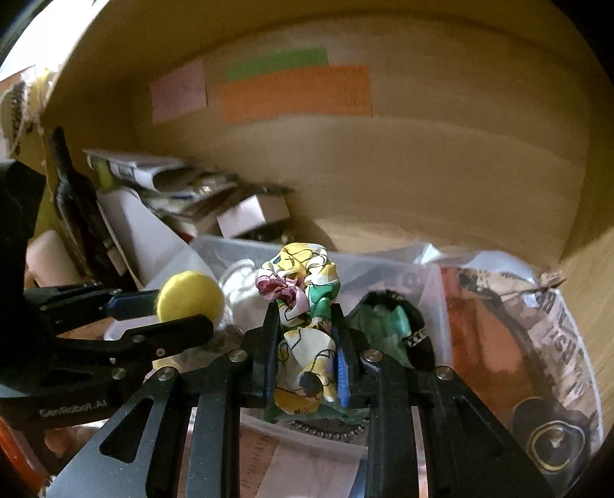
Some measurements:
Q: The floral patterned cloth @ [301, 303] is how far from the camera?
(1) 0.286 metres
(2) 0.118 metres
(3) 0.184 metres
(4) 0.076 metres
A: (2) 0.118 metres
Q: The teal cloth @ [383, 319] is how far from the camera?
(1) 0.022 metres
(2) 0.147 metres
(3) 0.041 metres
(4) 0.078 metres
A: (2) 0.147 metres
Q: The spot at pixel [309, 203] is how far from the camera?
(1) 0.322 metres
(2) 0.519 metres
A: (1) 0.322 metres
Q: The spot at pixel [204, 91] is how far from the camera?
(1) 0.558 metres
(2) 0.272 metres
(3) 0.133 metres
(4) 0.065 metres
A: (2) 0.272 metres
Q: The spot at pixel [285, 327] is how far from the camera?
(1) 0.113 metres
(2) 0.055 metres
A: (1) 0.113 metres
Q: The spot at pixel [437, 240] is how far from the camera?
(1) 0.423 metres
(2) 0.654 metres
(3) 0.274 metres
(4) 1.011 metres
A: (3) 0.274 metres
